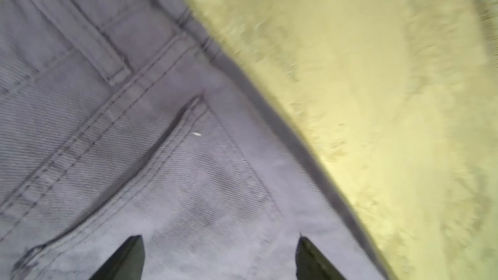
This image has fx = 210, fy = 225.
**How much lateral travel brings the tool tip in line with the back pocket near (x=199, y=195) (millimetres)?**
The horizontal offset in the image from the tool tip to the back pocket near (x=199, y=195) is 13 millimetres to the left.

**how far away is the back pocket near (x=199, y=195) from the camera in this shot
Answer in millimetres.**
The depth of the back pocket near (x=199, y=195) is 142 millimetres.

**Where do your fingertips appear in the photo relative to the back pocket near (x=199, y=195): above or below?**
In the photo, the fingertips are below the back pocket near (x=199, y=195).

